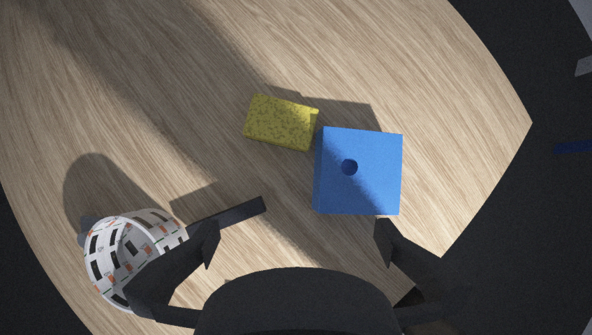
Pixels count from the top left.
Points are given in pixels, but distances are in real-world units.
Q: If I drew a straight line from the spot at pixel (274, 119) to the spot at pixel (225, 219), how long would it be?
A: about 14.5 centimeters
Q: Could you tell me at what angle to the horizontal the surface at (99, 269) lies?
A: about 90 degrees
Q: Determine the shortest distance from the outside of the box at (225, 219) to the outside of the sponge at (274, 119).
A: about 7.4 centimeters
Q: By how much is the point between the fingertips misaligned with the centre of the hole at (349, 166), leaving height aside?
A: about 9.4 centimeters
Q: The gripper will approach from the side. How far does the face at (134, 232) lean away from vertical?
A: about 90 degrees
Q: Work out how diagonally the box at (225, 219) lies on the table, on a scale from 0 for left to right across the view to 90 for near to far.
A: about 22 degrees
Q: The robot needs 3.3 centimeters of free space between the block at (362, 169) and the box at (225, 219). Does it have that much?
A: yes
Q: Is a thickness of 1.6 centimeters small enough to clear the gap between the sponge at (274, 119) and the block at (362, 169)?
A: no
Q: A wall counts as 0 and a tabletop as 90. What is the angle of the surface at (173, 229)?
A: about 1 degree
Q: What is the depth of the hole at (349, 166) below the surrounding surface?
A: about 2.1 centimeters
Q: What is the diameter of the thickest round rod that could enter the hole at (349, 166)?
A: about 2.3 centimeters
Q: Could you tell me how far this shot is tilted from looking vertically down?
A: about 6 degrees
